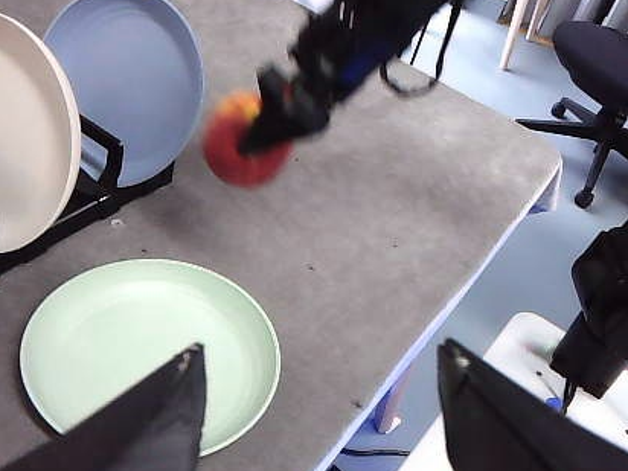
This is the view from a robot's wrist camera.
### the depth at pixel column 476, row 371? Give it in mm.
116 millimetres

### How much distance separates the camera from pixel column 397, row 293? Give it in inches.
27.8 inches

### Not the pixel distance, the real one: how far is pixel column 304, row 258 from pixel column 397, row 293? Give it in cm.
10.2 centimetres

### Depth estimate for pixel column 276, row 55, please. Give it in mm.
1018 millimetres

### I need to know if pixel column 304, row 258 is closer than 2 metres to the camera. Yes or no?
Yes

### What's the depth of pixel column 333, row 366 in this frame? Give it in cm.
61.9 centimetres

